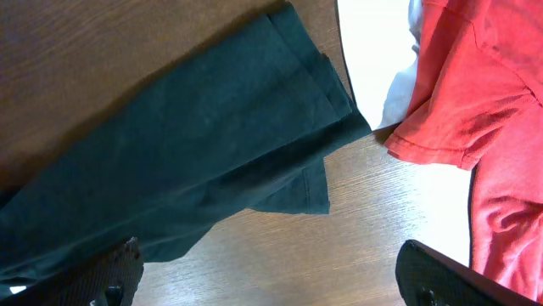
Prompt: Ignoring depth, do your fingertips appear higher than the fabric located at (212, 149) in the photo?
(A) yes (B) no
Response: B

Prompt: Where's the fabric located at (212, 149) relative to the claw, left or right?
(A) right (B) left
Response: B

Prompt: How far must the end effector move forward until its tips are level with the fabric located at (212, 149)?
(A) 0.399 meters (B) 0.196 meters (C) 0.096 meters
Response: B

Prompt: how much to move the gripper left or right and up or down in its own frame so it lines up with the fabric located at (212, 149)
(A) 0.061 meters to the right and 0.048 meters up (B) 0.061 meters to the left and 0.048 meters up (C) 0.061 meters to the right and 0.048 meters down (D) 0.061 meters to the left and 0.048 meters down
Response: D

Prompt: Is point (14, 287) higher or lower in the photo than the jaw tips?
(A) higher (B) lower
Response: B

